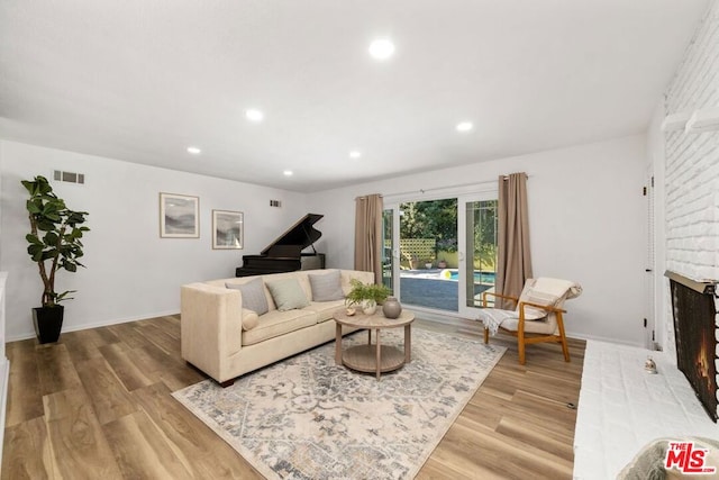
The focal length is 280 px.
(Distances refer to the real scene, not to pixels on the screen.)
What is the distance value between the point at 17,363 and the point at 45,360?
194 mm

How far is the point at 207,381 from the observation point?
249cm

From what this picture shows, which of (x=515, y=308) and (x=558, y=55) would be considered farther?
(x=515, y=308)

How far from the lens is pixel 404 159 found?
164 inches

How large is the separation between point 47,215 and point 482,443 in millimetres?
4940

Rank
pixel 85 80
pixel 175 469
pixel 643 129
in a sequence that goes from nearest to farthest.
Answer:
1. pixel 175 469
2. pixel 85 80
3. pixel 643 129

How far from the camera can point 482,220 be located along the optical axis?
4.43 metres

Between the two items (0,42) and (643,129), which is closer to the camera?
(0,42)

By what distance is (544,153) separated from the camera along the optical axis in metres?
3.87

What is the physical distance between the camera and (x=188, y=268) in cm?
496

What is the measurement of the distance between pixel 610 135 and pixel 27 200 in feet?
23.1

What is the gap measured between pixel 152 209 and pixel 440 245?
6.28 metres

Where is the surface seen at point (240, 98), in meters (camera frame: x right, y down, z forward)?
(-1.00, -1.20, 2.39)

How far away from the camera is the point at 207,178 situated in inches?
204

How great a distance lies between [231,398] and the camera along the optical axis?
223cm

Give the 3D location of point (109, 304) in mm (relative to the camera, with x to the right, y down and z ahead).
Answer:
(-3678, 942, 4164)

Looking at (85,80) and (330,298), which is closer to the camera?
(85,80)

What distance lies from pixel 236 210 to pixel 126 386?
3.75m

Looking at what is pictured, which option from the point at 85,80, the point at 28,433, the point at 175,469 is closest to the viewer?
the point at 175,469

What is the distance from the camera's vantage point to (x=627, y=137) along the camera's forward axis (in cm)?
332

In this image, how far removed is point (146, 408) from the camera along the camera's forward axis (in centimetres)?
208

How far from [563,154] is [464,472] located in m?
3.87

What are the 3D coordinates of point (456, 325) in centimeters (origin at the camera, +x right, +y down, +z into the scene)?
(144, 127, 420)
